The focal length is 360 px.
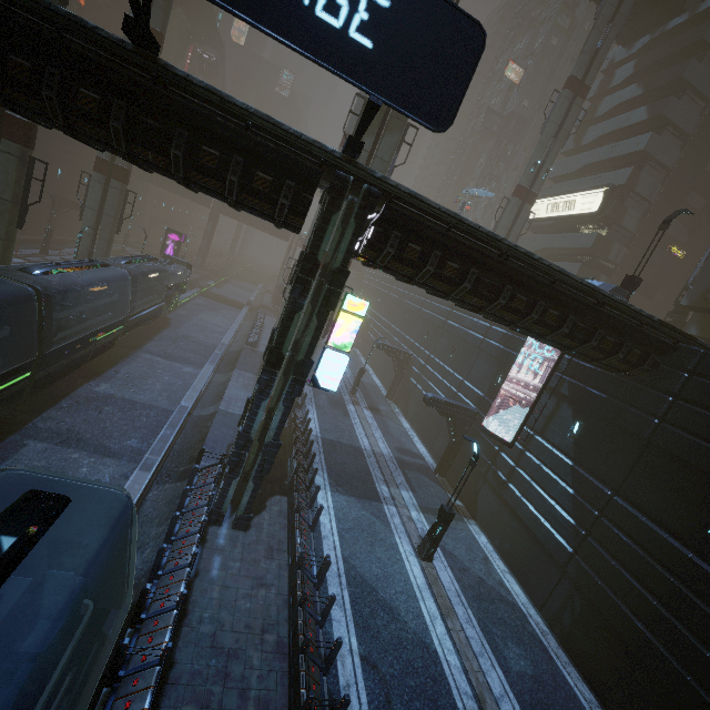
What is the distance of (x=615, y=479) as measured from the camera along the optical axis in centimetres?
1362

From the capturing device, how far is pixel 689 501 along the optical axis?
11.4m

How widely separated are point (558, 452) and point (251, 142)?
16.9 metres

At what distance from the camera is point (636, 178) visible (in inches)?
1254

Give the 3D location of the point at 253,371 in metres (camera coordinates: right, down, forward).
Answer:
(-7.76, 1.23, 27.12)

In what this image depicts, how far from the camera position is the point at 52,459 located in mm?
13523

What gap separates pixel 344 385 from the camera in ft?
108

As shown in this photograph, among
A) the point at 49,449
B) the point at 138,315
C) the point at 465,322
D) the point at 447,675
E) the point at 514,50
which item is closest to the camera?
the point at 447,675

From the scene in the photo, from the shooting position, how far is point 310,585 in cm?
1107

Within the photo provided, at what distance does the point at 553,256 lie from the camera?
39125mm

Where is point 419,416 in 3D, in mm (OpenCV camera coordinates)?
(5270, 5000, 28828)

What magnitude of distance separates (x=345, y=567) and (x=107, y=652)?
7.14m

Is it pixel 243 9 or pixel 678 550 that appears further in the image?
pixel 678 550

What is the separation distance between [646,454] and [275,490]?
14.4 m

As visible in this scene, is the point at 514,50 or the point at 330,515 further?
the point at 514,50

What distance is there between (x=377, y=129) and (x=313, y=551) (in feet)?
64.0

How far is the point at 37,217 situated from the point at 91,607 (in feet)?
159

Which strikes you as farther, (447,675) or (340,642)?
(447,675)

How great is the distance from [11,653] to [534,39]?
8474 centimetres

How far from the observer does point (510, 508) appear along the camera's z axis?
1764 centimetres

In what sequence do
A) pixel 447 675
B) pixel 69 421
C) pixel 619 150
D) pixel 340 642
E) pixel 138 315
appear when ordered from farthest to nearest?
pixel 619 150 → pixel 138 315 → pixel 69 421 → pixel 447 675 → pixel 340 642

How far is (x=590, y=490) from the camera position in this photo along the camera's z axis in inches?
556

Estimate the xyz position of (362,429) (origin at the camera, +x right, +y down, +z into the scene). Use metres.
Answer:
(0.51, 5.26, 24.95)
